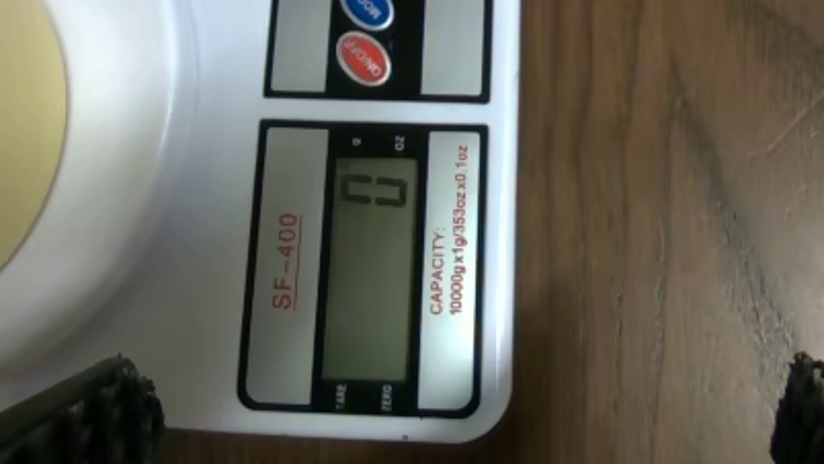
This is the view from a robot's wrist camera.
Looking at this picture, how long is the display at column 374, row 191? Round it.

5 cm.

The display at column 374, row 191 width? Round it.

2 cm.

